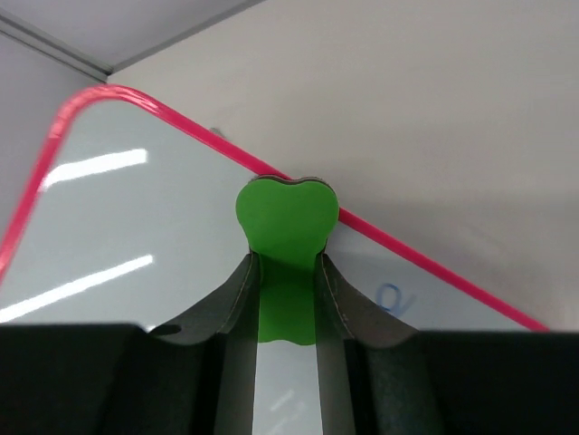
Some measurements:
Input: Now determine: the eraser at column 287, row 227 or the point at column 249, row 24, which is farther from the camera?
Output: The point at column 249, row 24
Input: what's the gap in depth from the point at column 562, row 387 to the point at column 336, row 158
Measure in centimeters.
Output: Approx. 29.4 cm
Input: How far off is the point at column 495, row 140 from whoever took this picture (centimeters)?
Output: Approx. 24.8 cm
Input: Depth comparison between the point at column 464, row 195 and the point at column 366, row 71: which is farther?
Output: The point at column 366, row 71
Input: How far does the eraser at column 287, row 227 sit from the point at column 464, row 195 (centimeters)?
Output: Approx. 16.6 cm
Input: The point at column 173, row 168 is less than 7.7 cm from camera, true? Reply YES or NO.
Output: NO
Input: Could you work out the distance between the point at column 173, row 168 and the point at column 562, row 387 (centimeters)?
Output: Approx. 14.4 cm
